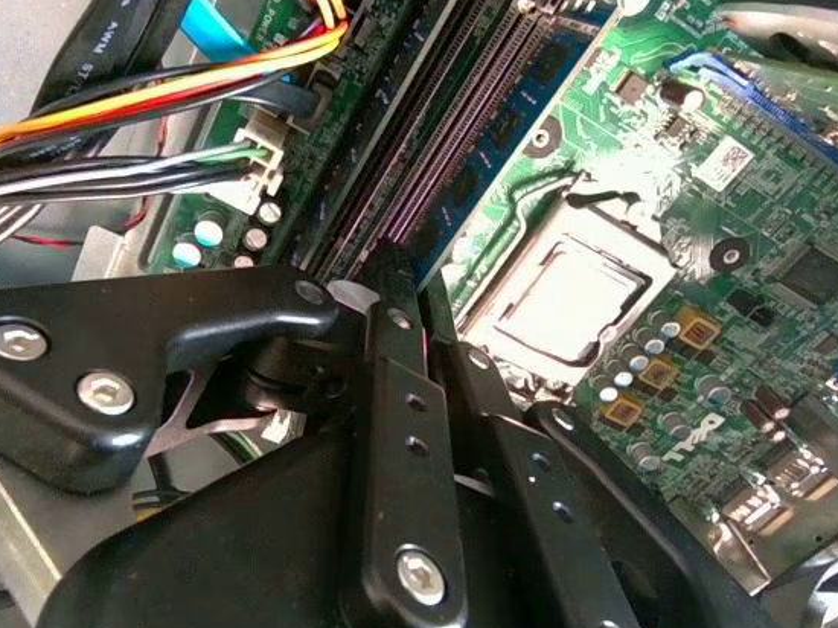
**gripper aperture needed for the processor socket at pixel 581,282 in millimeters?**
55

